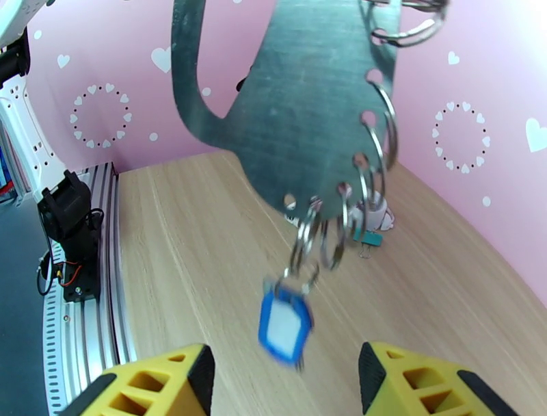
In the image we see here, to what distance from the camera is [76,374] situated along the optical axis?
24.9 centimetres

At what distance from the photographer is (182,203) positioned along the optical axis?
533 mm

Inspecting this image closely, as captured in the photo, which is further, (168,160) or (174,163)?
(168,160)

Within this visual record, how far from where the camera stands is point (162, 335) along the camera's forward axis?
327mm

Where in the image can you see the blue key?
[284, 326]

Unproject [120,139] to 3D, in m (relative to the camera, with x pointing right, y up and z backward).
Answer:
(-0.409, 0.189, -0.614)

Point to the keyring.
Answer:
(300, 117)

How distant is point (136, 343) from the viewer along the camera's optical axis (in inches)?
12.21

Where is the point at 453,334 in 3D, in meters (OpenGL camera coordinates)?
(0.263, -0.183, -0.354)

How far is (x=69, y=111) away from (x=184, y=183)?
0.366 metres

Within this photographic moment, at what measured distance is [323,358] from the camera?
1.080ft

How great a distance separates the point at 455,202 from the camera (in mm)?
609

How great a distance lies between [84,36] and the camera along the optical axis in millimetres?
412

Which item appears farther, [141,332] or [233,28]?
[233,28]

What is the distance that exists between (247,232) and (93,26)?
0.588 meters

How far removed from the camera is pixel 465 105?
1.692 ft

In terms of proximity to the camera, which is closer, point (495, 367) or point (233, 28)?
point (495, 367)

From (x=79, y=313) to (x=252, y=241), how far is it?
1.026 feet

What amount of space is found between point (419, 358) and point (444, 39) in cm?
72.8
